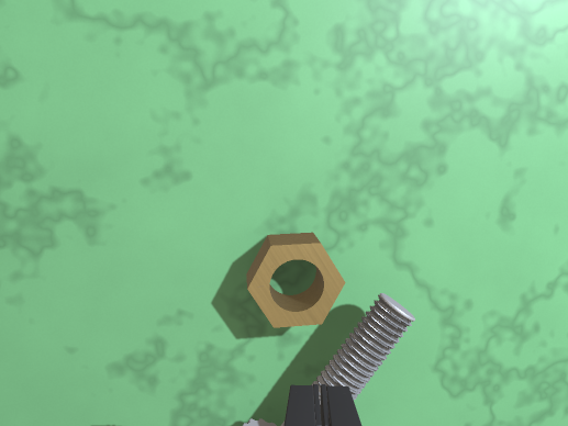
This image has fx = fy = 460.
the nut seen at (300, 303) distance from the spot at (212, 317) (centimeters): 4
measured depth of the bolt seen at (340, 372) (centimeters): 21
direct distance the spot at (164, 261)–the bolt seen at (340, 372) (centimeters): 10
the spot at (441, 338) ↔ the spot at (104, 101) distance (centimeters): 20
the nut seen at (300, 303) depth from viewpoint (centimeters): 22
measured depth of the spot at (441, 338) (centimeters): 24
the spot at (164, 261) z-depth (centimeters): 22
sensor-to-spot at (104, 101) distance (centimeters): 20
